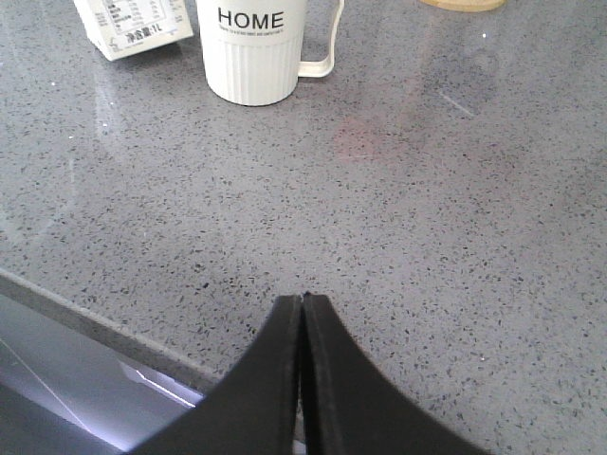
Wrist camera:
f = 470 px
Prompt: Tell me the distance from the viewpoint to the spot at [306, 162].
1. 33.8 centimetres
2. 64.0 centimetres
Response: 1

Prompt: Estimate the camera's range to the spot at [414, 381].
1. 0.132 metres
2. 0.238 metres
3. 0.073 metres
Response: 2

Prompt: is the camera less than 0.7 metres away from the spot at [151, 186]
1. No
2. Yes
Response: 2

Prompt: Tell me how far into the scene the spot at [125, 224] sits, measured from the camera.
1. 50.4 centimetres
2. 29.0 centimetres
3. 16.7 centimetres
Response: 2

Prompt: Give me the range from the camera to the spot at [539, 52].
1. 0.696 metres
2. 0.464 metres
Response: 2

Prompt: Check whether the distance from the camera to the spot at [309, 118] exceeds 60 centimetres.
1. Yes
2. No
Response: 2

